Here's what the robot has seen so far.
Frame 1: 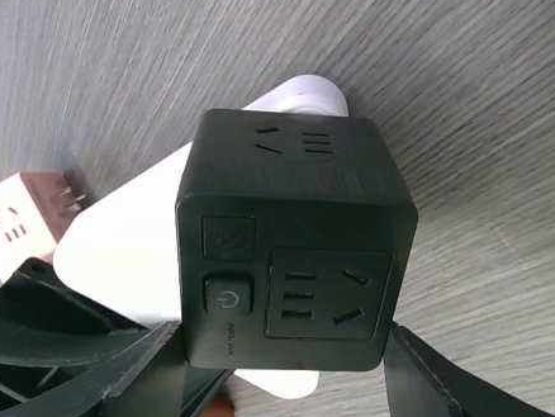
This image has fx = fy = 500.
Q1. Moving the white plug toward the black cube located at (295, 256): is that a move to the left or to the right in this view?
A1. right

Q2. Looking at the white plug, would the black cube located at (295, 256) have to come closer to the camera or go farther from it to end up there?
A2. farther

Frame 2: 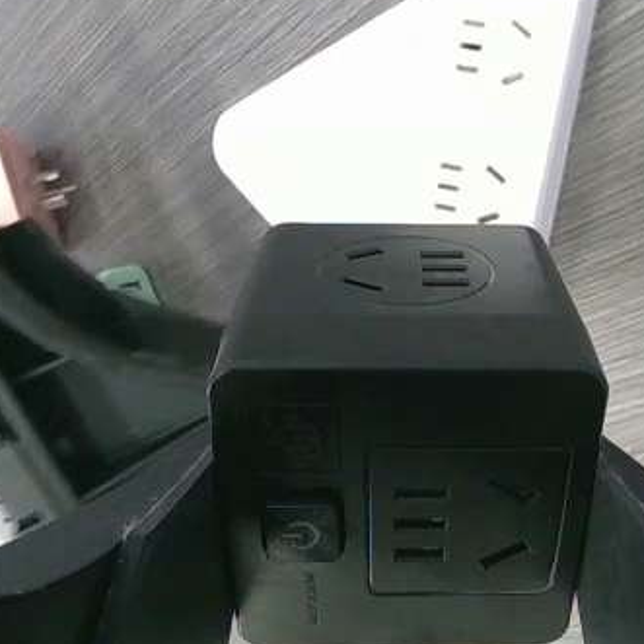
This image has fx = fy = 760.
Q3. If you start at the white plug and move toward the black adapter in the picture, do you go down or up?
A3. down

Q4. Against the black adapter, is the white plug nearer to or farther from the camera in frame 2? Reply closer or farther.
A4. farther

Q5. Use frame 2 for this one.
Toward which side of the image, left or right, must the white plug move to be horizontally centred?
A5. left

